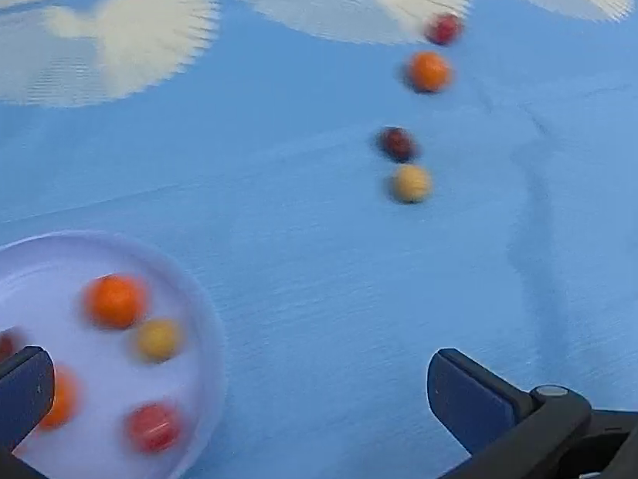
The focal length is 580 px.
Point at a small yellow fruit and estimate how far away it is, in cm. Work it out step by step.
Location: (161, 338)
Edge pixels: (135, 340), (182, 340)
Apparent size = 182 - 135 = 47 px
Physical size ≈ 2.8 cm
Depth = focal length · physical size / apparent size = 580 · 2.8 / 47 = 34.6 cm
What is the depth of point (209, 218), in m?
0.412
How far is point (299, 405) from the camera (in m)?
0.320
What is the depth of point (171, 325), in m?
0.336
